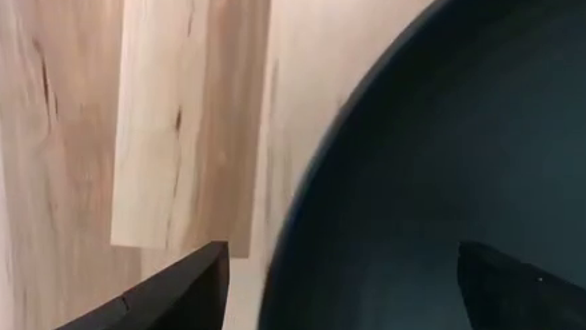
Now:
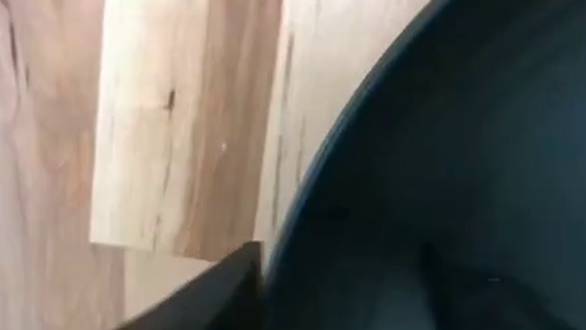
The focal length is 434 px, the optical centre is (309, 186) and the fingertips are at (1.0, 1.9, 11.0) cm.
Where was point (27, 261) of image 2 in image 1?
[56, 263]
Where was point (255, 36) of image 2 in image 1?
[247, 63]
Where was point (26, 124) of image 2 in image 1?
[54, 145]
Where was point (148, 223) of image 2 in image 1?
[161, 227]
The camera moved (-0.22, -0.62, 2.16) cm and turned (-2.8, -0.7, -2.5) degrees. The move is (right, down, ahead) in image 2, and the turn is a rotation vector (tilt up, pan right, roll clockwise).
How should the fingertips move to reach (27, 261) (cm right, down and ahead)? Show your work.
In image 1: (56, 263)
Lens distortion: small
Without the rotation = (56, 263) rotated by (2.8, 0.7, 2.5) degrees = (62, 230)
Shift in x = 62 − 27 = 35 px
Pixels from centre = 62 − 309 = -247 px
Depth = (focal length × move right − pixels from centre × move ahead) / shift = (434 × (-0.22) − (-247) × 2.16) / 35 = (-95.48 − (-533.52)) / 35 = 438.04 / 35 = 12.5 cm
Right of the camera = (x − centre x) × depth / focal length = (27 − 309) × 12.5 / 434 = -8.1 cm
Down from the camera = (y − centre y) × depth / focal length = (261 − 186) × 12.5 / 434 = 2.2 cm
From the fingertips = (right, down, depth) − fingertips = (-8.1, 2.2, 12.5) − (1.0, 1.9, 11.0) = (-9.1, 0.3, 1.5) cm
If I closed now, would that point be between the fingertips? no
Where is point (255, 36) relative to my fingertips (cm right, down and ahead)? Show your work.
In image 1: (247, 63)
Lens distortion: small
Without the rotation = (247, 63) rotated by (2.8, 0.7, 2.5) degrees = (257, 37)
Shift in x = 257 − 255 = 2 px, too small to triangulate
Depth ≈ 10.9 cm
Right of the camera = (x − centre x) × depth / focal length = (255 − 309) × 10.9 / 434 = -1.4 cm
Down from the camera = (y − centre y) × depth / focal length = (36 − 186) × 10.9 / 434 = -3.8 cm
From the fingertips = (right, down, depth) − fingertips = (-1.4, -3.8, 10.9) − (1.0, 1.9, 11.0) = (-2.4, -5.7, -0.1) cm
If I closed now, would that point be between the fingertips? no
